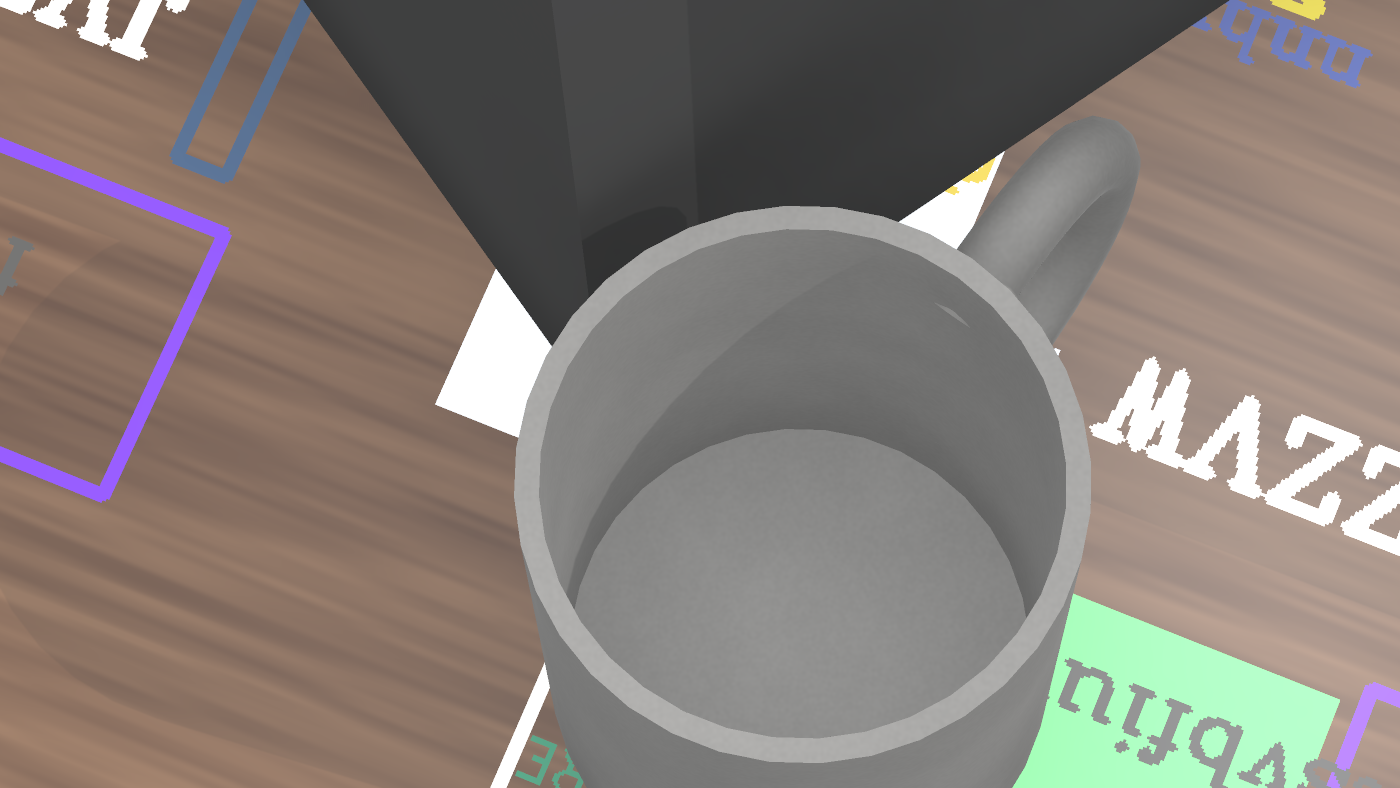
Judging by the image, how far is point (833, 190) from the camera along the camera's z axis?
660mm

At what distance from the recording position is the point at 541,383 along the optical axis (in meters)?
0.59

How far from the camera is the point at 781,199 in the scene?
648 mm

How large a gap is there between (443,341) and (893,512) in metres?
0.07

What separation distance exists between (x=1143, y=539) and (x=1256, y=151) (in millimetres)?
60

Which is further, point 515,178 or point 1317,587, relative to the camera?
point 1317,587

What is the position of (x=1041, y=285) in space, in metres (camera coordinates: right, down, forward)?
(0.046, -0.015, 0.658)

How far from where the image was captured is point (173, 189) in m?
0.70

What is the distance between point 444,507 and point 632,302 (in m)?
0.09

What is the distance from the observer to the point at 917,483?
0.68m

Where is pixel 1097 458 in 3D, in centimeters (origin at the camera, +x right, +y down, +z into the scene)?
(5.6, 0.9, 68.4)

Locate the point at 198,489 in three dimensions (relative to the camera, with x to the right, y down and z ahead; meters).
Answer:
(-0.070, 0.013, 0.685)

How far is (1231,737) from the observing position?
67.3cm

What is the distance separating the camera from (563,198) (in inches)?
23.67

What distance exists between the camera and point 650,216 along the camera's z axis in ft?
2.03

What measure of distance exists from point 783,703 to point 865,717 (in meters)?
0.01

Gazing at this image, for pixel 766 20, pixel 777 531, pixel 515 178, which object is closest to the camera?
pixel 766 20

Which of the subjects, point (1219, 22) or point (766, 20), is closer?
point (766, 20)

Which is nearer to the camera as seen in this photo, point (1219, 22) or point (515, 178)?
point (515, 178)

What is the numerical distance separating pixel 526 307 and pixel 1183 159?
96mm

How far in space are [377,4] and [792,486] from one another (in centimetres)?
9.2

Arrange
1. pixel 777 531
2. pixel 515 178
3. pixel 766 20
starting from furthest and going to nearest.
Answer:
pixel 777 531 > pixel 515 178 > pixel 766 20

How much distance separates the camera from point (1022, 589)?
672mm
